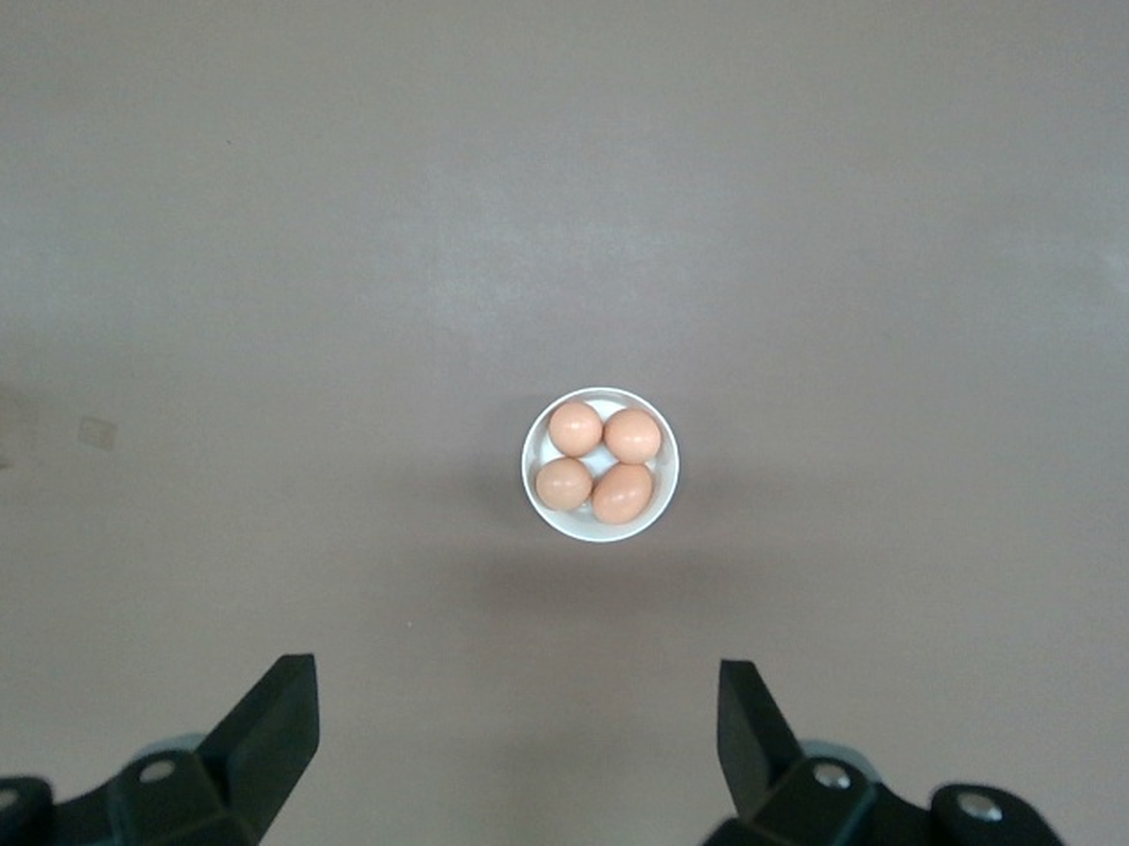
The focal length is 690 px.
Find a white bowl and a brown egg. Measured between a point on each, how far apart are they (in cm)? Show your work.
White bowl: pixel (577, 524), depth: about 52.7 cm
Brown egg: pixel (621, 497), depth: about 51.3 cm
Offset across the image: about 3.9 cm
Depth offset = 52.7 - 51.3 = 1.4 cm
Total distance = sqrt(offset across the image^2 + depth offset^2) = sqrt(3.9^2 + 1.4^2) = 4.1 cm
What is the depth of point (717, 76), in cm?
52.9
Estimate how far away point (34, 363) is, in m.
0.554
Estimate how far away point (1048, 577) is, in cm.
57.8
